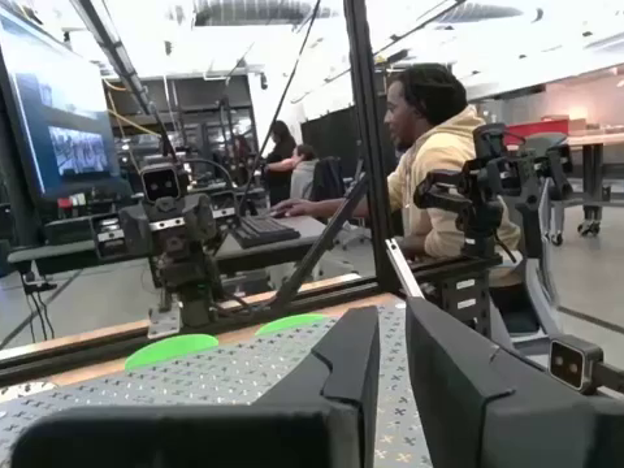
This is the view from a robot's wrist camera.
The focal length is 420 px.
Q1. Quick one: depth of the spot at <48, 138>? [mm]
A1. Depth: 1069 mm.

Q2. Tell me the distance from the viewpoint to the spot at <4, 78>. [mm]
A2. About 938 mm from the camera.

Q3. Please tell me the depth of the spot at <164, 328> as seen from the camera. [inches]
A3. Somewhere near 29.5 in.

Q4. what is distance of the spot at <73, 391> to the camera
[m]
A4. The spot at <73, 391> sits about 0.318 m away.

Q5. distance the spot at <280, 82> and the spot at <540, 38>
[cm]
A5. Just about 318.2 cm.

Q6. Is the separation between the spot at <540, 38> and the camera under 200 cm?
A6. no

